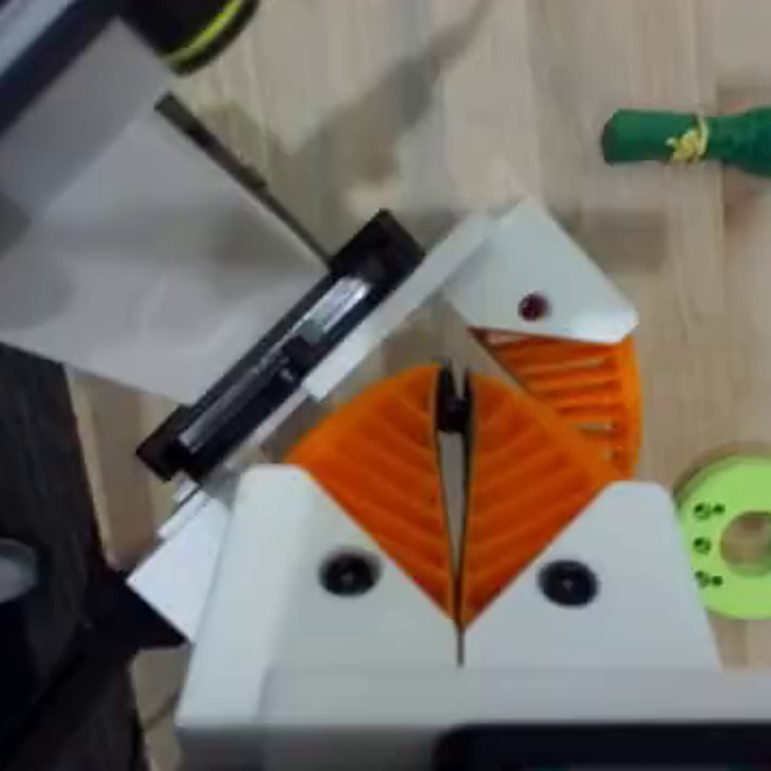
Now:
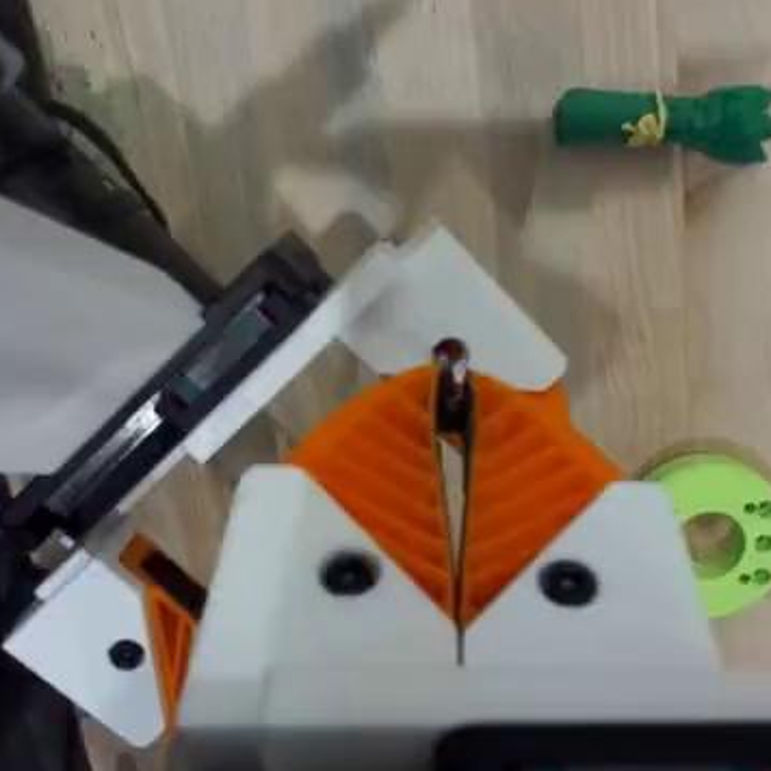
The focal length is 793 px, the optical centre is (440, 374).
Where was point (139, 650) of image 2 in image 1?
hidden
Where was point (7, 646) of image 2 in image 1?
[130, 581]
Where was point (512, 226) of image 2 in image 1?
hidden
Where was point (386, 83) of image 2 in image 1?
[450, 108]
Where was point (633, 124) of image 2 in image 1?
[676, 140]
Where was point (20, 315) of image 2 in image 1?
[201, 230]
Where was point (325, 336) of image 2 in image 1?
[429, 288]
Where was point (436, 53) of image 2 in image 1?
[495, 80]
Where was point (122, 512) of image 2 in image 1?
[234, 455]
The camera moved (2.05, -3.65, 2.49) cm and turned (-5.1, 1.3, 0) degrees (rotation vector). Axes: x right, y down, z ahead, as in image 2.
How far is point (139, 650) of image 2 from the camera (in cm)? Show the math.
Same point in image 1: hidden, so can't triangulate
Depth ≈ 23.0 cm
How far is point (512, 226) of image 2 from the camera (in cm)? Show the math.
Same point in image 1: hidden, so can't triangulate
Depth ≈ 38.0 cm
